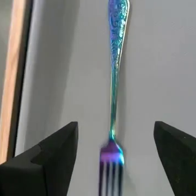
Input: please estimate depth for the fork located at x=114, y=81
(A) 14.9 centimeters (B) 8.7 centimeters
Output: (A) 14.9 centimeters
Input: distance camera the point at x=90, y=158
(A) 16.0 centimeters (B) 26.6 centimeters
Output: (A) 16.0 centimeters
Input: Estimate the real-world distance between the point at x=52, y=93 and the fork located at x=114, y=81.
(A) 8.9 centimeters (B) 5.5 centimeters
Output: (B) 5.5 centimeters
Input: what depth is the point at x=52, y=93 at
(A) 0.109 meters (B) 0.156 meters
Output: (B) 0.156 meters
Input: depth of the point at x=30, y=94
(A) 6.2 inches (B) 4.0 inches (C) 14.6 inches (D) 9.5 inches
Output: (A) 6.2 inches
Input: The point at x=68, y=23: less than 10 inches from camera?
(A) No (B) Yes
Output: (B) Yes
